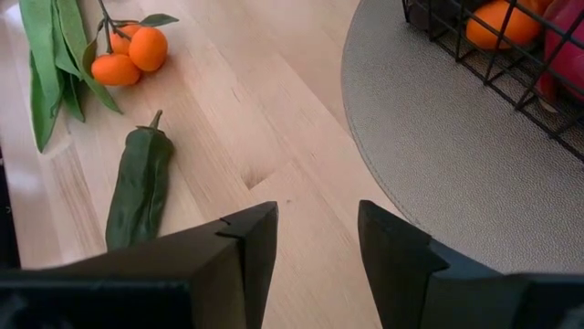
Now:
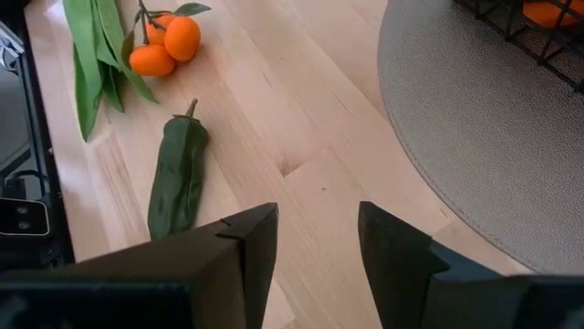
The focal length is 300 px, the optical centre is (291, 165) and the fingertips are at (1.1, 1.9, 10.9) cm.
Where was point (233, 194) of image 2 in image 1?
[197, 207]
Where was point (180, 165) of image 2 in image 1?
[142, 178]
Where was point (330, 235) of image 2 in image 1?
[295, 247]
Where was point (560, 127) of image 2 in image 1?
[504, 142]
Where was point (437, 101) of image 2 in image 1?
[395, 116]
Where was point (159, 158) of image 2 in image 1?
[120, 170]
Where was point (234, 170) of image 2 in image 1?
[199, 182]
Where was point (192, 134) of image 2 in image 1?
[155, 146]
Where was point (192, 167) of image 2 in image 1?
[155, 180]
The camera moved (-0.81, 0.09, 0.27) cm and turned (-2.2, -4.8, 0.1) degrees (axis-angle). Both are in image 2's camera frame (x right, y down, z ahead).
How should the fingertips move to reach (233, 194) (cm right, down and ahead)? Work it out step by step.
Same point in image 1: (197, 207)
Lens distortion: small
Corrected for the turn = (197, 207) rotated by (2.2, 4.8, -0.1) degrees = (224, 195)
Disparity in x = 224 - 233 = -9 px, too small to triangulate
Depth by eye ≈ 27.0 cm
Right of the camera = (x - centre x) × depth / focal length = (233 - 291) × 27.0 / 300 = -5.2 cm
Down from the camera = (y - centre y) × depth / focal length = (194 - 165) × 27.0 / 300 = 2.6 cm
Offset = (right, down, depth) - fingertips = (-5.2, 2.6, 27.0) - (1.1, 1.9, 10.9) = (-6.3, 0.7, 16.1) cm
Is that point where the fingertips would close? no
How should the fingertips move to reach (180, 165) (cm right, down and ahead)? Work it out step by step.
Same point in image 1: (142, 178)
Lens distortion: small
Corrected for the turn = (142, 178) rotated by (2.2, 4.8, -0.1) degrees = (172, 166)
Disparity in x = 172 - 180 = -8 px, too small to triangulate
Depth by eye ≈ 26.7 cm
Right of the camera = (x - centre x) × depth / focal length = (180 - 291) × 26.7 / 300 = -9.9 cm
Down from the camera = (y - centre y) × depth / focal length = (165 - 165) × 26.7 / 300 = 0.0 cm
Offset = (right, down, depth) - fingertips = (-9.9, 0.0, 26.7) - (1.1, 1.9, 10.9) = (-11.0, -1.9, 15.8) cm
Is that point where the fingertips would close? no
